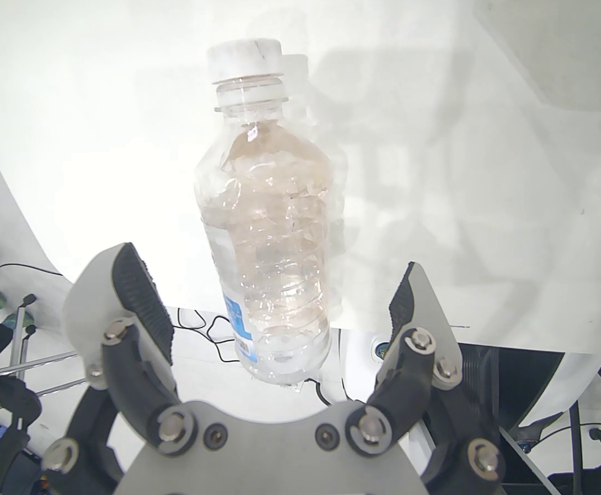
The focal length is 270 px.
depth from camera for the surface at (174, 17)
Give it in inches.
4.8 inches

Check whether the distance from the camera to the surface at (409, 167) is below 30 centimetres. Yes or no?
yes

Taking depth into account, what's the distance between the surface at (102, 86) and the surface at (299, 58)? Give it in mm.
120 millimetres

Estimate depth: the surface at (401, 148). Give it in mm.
145 millimetres

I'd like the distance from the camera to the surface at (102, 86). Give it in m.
0.143 metres

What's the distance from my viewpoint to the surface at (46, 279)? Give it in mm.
1223 millimetres

